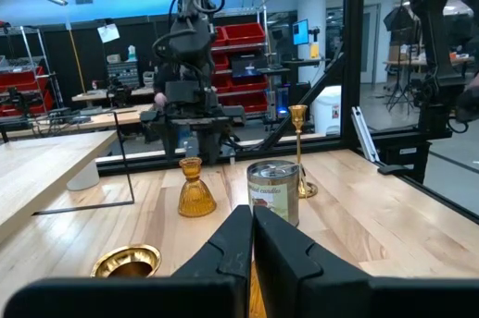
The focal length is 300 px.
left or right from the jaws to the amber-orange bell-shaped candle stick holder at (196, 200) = left
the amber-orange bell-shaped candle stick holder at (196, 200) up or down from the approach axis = down
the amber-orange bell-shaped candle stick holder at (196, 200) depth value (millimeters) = 511
